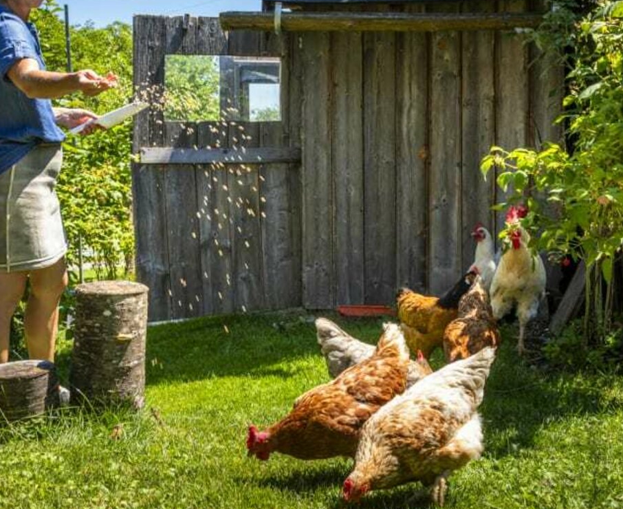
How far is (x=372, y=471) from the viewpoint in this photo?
3071mm

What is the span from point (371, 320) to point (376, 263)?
633 millimetres

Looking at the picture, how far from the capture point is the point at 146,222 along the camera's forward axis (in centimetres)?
666

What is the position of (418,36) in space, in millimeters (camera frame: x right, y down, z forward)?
(919, -1877, 6649)

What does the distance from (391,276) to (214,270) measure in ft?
5.13

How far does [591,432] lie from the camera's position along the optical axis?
385 centimetres

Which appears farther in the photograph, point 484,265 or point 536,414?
point 484,265

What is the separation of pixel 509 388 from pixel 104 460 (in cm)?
240

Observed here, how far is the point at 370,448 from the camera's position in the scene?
321cm

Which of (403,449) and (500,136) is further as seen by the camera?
(500,136)

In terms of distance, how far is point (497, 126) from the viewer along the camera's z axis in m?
6.65

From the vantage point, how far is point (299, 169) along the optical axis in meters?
6.92

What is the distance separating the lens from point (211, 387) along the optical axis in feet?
16.3

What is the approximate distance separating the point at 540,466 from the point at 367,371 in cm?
87

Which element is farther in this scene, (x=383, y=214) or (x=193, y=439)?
(x=383, y=214)

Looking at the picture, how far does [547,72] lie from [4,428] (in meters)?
4.96

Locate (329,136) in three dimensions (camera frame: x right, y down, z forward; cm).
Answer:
(16, -104, 680)

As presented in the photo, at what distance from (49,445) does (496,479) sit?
2.05m

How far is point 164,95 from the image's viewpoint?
6521mm

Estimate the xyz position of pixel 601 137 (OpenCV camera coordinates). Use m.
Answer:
(1.34, -0.54, 3.60)

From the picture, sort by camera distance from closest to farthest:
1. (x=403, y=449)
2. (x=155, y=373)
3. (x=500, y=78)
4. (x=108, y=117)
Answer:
(x=403, y=449)
(x=108, y=117)
(x=155, y=373)
(x=500, y=78)

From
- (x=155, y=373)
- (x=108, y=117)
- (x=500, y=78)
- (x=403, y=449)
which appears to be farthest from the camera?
(x=500, y=78)

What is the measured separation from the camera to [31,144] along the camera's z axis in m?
3.79
